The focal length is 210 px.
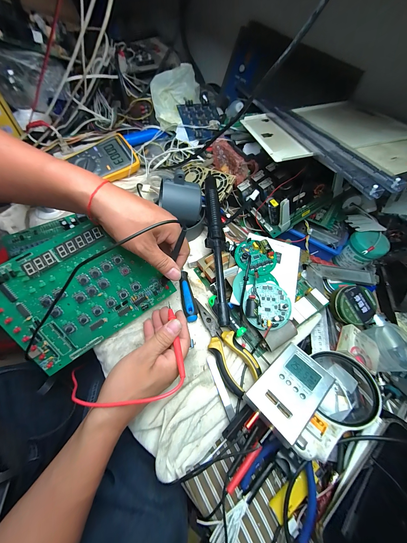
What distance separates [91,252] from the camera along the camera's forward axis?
30.6 centimetres

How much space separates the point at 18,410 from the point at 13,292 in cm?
24.2

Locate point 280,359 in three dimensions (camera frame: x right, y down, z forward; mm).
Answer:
(106, 120, 291)

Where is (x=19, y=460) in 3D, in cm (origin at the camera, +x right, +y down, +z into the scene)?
(-28.6, 29.5, 33.1)

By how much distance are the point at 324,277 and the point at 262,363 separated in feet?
0.66

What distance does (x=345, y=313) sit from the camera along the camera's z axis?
35.4cm

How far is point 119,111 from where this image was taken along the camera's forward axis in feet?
1.82

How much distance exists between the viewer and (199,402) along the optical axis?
28.0cm

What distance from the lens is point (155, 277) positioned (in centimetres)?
34.1

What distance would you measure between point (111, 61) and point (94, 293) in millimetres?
597

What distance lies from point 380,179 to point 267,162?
0.23m

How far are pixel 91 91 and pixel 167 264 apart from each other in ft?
1.86

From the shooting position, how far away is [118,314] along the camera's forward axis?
0.33m

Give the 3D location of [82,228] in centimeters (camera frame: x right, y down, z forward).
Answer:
(-16.9, -6.1, 29.7)

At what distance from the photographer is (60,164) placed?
0.726ft

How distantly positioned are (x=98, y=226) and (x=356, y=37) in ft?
1.88

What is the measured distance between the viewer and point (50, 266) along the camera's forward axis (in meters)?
0.29

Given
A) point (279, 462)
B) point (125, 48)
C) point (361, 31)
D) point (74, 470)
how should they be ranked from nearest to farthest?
point (74, 470) → point (279, 462) → point (361, 31) → point (125, 48)

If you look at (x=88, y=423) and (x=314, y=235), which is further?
(x=314, y=235)

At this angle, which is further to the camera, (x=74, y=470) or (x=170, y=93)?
(x=170, y=93)

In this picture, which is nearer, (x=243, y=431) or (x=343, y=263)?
(x=243, y=431)

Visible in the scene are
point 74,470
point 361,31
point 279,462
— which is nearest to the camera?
point 74,470

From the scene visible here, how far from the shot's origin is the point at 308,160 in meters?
0.37
